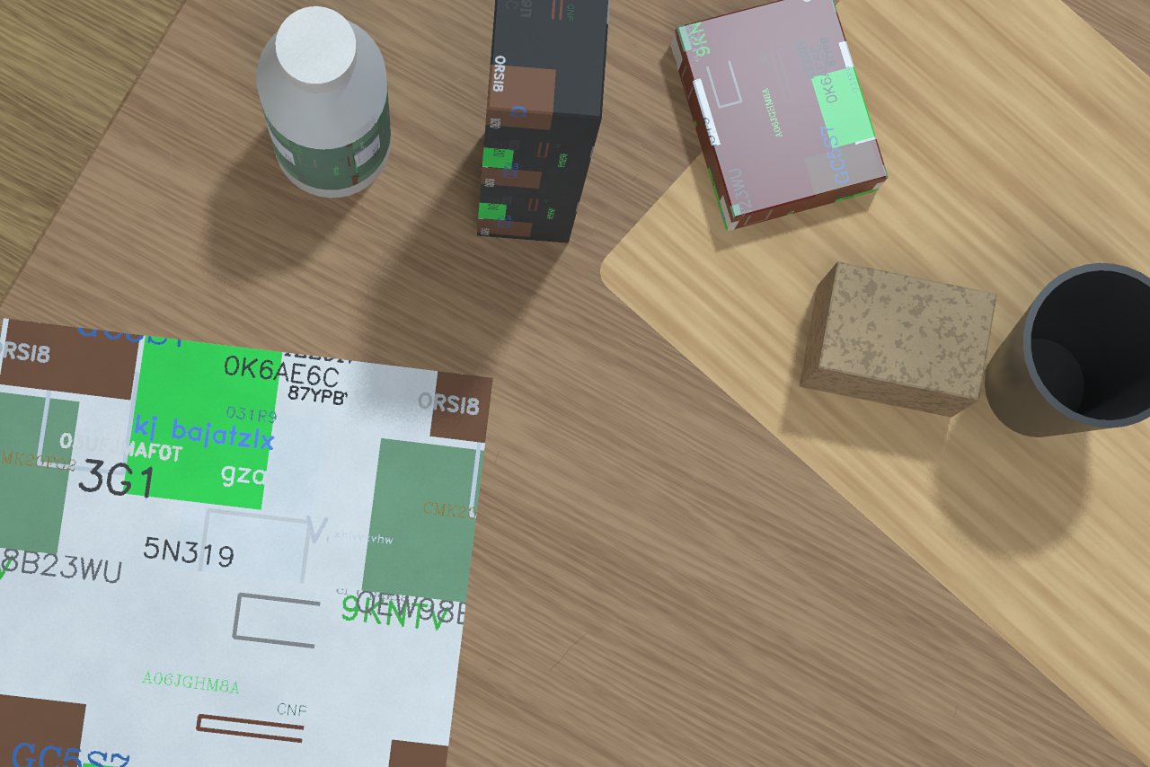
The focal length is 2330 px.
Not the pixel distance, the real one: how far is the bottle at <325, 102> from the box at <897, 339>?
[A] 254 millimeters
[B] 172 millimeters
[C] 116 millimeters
A
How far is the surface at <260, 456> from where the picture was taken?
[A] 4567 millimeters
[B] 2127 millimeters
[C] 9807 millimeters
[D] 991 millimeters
D
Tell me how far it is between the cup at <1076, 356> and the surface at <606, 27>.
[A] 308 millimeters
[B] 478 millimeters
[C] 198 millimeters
A
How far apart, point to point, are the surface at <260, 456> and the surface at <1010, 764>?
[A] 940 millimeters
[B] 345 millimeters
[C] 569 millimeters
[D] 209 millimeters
B
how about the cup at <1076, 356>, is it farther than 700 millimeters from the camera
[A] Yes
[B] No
A
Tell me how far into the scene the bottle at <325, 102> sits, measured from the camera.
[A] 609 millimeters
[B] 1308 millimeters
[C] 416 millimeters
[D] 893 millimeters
D
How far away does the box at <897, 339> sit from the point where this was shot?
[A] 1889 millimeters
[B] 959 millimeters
B
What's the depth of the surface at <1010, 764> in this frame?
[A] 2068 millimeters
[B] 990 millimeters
B
